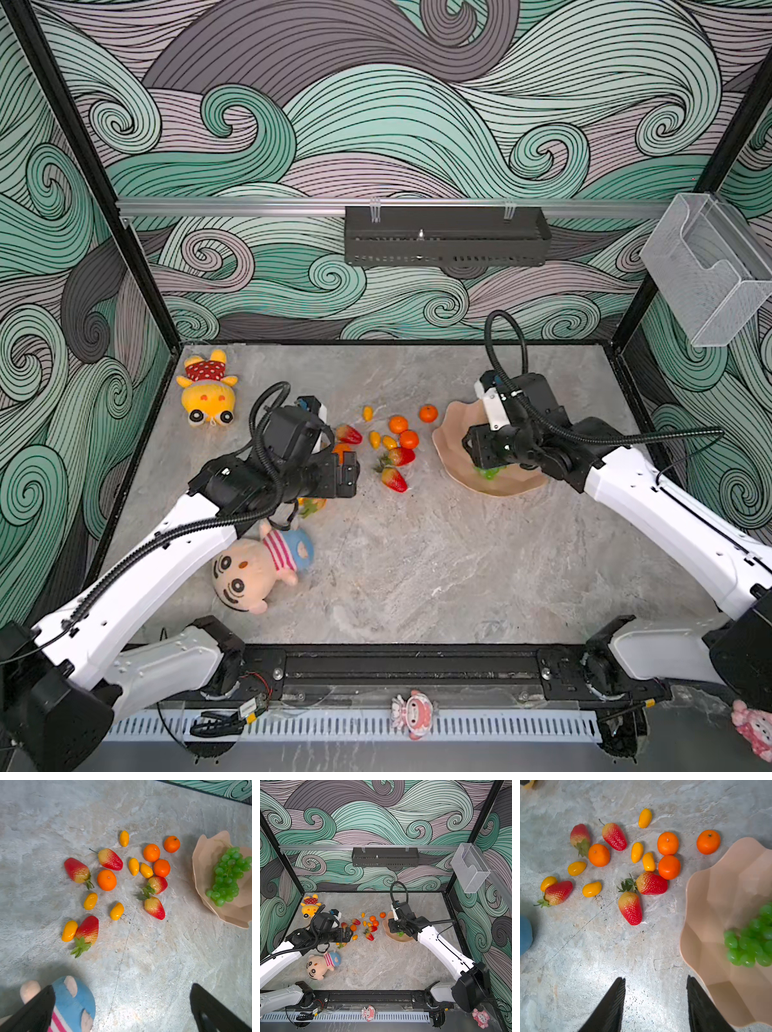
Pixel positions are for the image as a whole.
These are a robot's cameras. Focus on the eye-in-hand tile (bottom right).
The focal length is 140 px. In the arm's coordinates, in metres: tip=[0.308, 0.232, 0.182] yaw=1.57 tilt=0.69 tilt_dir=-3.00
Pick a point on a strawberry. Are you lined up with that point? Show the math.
Strawberry: at (630, 908)
Going straight down, the gripper lands at: (663, 955)
Offset right in the image ~ -0.059 m
Offset up in the image ~ 0.077 m
Image right, in the arm's axes = (cos(yaw), sin(yaw)) = (cos(1.57), sin(1.57)) = (0.001, 1.000)
Image up, in the arm's axes = (-sin(yaw), cos(yaw)) = (-1.000, 0.001)
Move = offset right * image right + offset up * image up = -0.059 * (0.001, 1.000) + 0.077 * (-1.000, 0.001) = (-0.077, -0.059) m
Goal = tip + move = (0.308, 0.232) + (-0.077, -0.059) = (0.231, 0.173) m
Length of the move = sqrt((-0.077)**2 + (-0.059)**2) = 0.097 m
Lined up (within 0.02 m)? 0.097 >= 0.02, so no
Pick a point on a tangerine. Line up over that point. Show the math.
Tangerine: at (669, 867)
Going straight down, the gripper lands at: (663, 955)
Offset right in the image ~ 0.013 m
Offset up in the image ~ 0.147 m
Image right, in the arm's axes = (cos(yaw), sin(yaw)) = (cos(1.57), sin(1.57)) = (0.001, 1.000)
Image up, in the arm's axes = (-sin(yaw), cos(yaw)) = (-1.000, 0.001)
Move = offset right * image right + offset up * image up = 0.013 * (0.001, 1.000) + 0.147 * (-1.000, 0.001) = (-0.147, 0.013) m
Goal = tip + move = (0.308, 0.232) + (-0.147, 0.013) = (0.161, 0.245) m
Length of the move = sqrt((-0.147)**2 + 0.013**2) = 0.148 m
Lined up to begin with (within 0.02 m)? 0.148 >= 0.02, so no
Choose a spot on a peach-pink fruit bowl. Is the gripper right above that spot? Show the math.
Peach-pink fruit bowl: at (730, 878)
Going straight down, the gripper lands at: (663, 955)
Offset right in the image ~ 0.117 m
Offset up in the image ~ 0.123 m
Image right, in the arm's axes = (cos(yaw), sin(yaw)) = (cos(1.57), sin(1.57)) = (0.001, 1.000)
Image up, in the arm's axes = (-sin(yaw), cos(yaw)) = (-1.000, 0.001)
Move = offset right * image right + offset up * image up = 0.117 * (0.001, 1.000) + 0.123 * (-1.000, 0.001) = (-0.123, 0.117) m
Goal = tip + move = (0.308, 0.232) + (-0.123, 0.117) = (0.185, 0.349) m
Length of the move = sqrt((-0.123)**2 + 0.117**2) = 0.170 m
Lined up (within 0.02 m)? 0.170 >= 0.02, so no
